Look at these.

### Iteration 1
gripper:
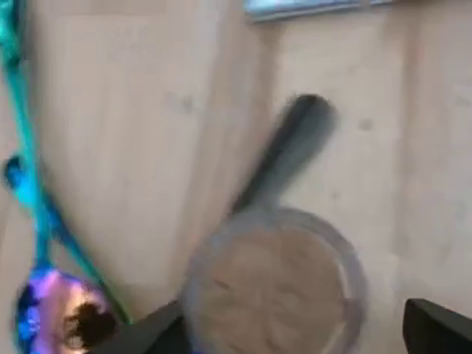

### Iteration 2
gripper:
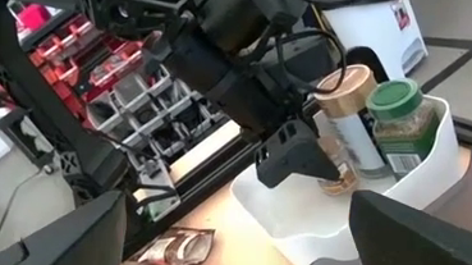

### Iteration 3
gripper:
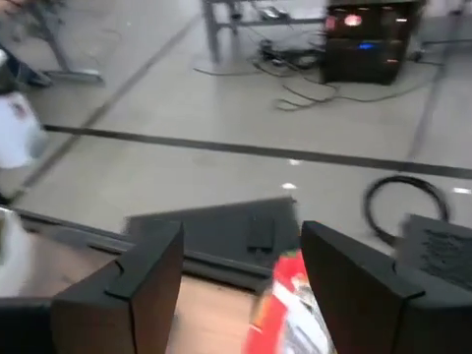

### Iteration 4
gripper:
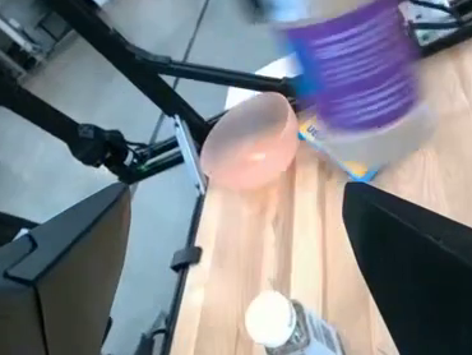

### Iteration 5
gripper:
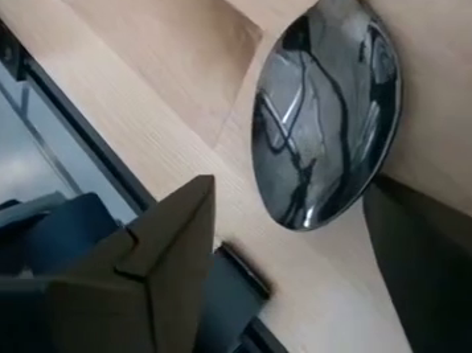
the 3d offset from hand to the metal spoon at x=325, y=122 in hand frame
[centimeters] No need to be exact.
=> 1 to the right, then 2 up, then 0 back
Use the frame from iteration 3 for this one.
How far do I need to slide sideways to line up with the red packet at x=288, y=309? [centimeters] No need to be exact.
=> 3 to the right
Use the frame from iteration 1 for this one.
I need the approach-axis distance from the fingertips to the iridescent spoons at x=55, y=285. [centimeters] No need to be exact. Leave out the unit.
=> 3
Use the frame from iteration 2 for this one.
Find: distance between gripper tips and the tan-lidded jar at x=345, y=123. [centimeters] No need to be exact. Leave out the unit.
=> 33
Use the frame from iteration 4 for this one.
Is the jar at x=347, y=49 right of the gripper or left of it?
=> right
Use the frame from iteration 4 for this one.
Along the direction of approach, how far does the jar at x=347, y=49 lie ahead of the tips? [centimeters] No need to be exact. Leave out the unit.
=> 5
